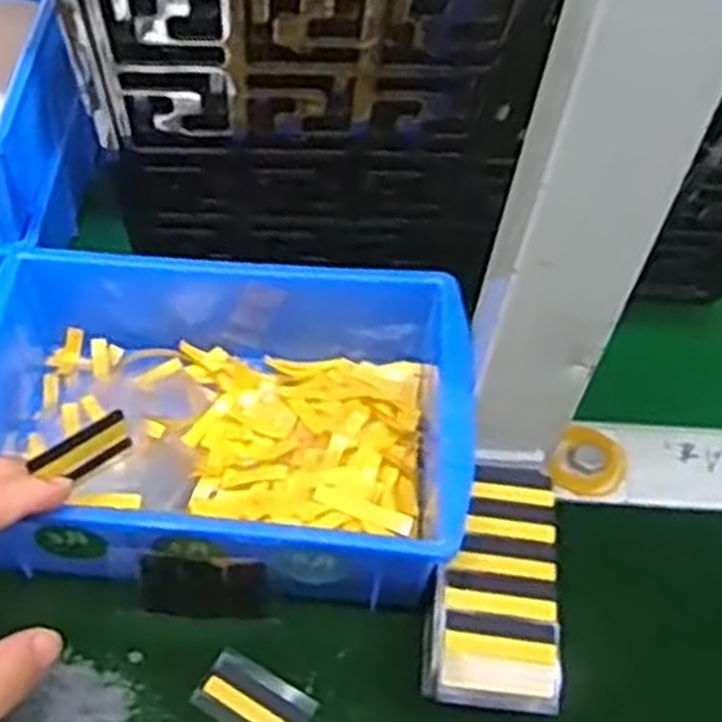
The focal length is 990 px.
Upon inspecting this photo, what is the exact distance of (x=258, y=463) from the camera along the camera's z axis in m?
0.42

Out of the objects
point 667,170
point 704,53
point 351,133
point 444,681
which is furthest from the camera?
point 351,133

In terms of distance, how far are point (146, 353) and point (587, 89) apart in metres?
0.25

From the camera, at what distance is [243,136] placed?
0.39 meters

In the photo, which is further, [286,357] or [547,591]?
[286,357]

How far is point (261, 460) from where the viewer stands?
1.377 ft

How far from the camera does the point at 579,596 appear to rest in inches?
15.73

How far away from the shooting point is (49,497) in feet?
1.09

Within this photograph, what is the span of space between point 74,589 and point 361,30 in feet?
0.80

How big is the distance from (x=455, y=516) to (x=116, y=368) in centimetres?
18.4

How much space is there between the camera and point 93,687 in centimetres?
36.8

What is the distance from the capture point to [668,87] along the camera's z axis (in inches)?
11.24

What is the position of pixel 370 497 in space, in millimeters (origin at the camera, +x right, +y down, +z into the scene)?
(3, 55, 396)

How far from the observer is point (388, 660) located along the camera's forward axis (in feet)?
1.26

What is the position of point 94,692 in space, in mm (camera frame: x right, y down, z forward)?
(-103, 129, 367)

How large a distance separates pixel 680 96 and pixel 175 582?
0.783 ft

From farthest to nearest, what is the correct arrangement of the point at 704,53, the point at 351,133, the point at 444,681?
the point at 351,133 > the point at 444,681 > the point at 704,53

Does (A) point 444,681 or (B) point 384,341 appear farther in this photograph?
(B) point 384,341

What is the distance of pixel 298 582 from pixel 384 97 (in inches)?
7.18

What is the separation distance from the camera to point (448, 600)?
1.217ft

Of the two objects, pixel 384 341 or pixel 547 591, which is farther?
pixel 384 341

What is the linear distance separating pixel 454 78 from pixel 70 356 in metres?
0.21

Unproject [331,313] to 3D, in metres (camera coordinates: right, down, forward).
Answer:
(-0.014, -0.020, 0.445)
